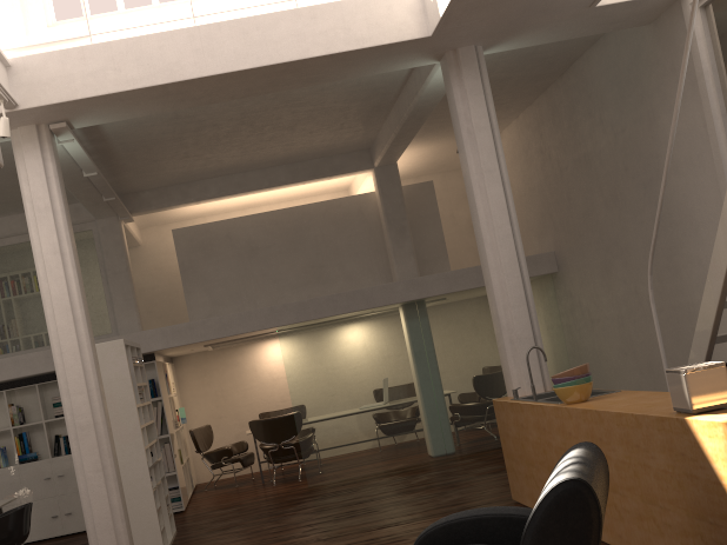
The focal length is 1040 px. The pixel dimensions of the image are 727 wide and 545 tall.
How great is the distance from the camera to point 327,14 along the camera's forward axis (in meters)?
10.7

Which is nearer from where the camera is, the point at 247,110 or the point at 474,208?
the point at 474,208

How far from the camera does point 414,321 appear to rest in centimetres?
1719

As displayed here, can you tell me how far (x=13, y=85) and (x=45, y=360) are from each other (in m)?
6.80

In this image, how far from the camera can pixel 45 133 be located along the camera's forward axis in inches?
433

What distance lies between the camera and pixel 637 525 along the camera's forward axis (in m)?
7.84

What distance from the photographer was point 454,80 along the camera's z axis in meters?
11.6

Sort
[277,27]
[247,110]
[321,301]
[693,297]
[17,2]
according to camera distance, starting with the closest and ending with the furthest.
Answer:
1. [277,27]
2. [17,2]
3. [693,297]
4. [247,110]
5. [321,301]

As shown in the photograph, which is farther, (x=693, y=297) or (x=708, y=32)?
(x=693, y=297)

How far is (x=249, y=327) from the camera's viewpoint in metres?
16.5

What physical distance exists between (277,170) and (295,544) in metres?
7.79

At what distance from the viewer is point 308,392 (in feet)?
55.4

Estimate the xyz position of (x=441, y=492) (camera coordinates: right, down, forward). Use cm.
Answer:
(101, 284, 1337)

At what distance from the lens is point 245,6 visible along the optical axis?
11.7 m

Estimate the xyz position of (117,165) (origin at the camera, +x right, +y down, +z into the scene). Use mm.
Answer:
(-3581, -1554, 15113)

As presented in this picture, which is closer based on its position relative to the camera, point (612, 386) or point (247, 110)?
point (247, 110)

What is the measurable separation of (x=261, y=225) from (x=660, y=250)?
7406 millimetres

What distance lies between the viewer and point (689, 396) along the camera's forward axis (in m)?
6.68

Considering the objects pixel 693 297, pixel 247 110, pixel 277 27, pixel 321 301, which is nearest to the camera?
pixel 277 27

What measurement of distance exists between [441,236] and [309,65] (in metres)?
7.87

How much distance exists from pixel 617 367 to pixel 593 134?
11.1 feet

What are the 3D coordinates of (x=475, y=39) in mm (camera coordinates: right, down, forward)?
(1186, -2468, 11355)

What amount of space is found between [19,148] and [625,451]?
6931mm
